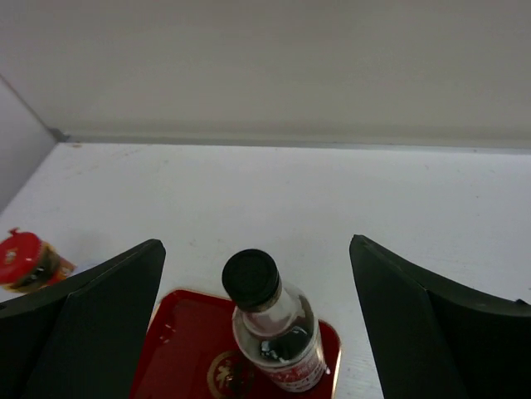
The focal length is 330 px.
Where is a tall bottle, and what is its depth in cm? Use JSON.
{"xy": [275, 324], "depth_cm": 21.4}
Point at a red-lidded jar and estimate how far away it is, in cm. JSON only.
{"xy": [31, 266], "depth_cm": 37.1}
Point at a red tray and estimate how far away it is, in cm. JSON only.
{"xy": [191, 357], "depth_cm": 39.9}
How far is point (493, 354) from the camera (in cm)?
5.5
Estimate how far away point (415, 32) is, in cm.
40.6
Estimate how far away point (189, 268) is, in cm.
47.7
